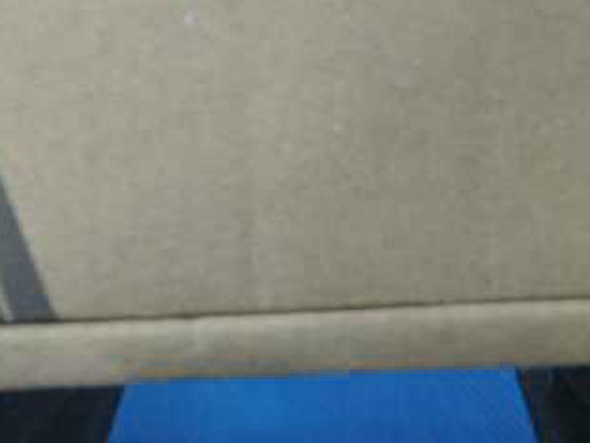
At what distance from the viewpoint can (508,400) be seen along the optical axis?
0.675ft

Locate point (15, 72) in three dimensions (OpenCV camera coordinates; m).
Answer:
(-0.019, -0.010, 0.083)

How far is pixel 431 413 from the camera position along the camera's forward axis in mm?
205

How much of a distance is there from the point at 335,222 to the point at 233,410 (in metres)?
0.122

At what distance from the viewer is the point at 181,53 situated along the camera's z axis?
0.271ft

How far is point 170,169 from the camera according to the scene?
0.284ft

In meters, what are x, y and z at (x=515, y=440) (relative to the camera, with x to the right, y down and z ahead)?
(0.037, 0.037, 0.206)

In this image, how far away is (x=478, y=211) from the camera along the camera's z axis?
0.088 metres

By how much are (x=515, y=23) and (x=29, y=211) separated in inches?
1.45

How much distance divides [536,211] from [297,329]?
0.064 feet

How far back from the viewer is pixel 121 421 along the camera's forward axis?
20.5 cm

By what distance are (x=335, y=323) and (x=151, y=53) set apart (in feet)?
0.080

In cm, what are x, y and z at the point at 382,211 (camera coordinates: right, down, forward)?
(0.6, -0.1, 8.8)

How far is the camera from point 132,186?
0.087 meters

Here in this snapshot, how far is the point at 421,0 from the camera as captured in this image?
8.1 cm

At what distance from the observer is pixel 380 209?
0.288ft

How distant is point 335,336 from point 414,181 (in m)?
0.014
